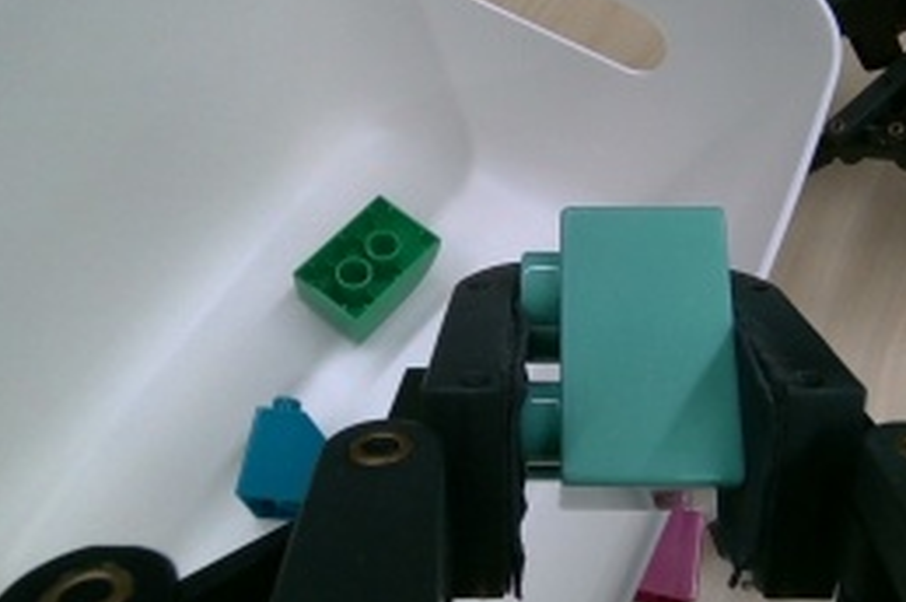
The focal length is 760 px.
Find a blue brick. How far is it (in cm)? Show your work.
Position in the image: (278, 456)
Endpoints: (259, 517), (297, 404)
Span in pixels = √((297 - 259)² + (517 - 404)²) = 119 px
True span ≈ 4.0 cm
Distance from the camera = focal length · true span / span in pixels = 760 · 4.0 / 119 = 25.5 cm
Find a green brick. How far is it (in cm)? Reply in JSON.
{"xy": [369, 264], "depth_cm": 28.5}
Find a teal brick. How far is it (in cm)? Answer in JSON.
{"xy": [645, 344], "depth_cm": 9.4}
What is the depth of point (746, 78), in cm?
23.9
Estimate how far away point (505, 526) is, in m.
0.078
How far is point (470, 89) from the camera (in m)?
0.309
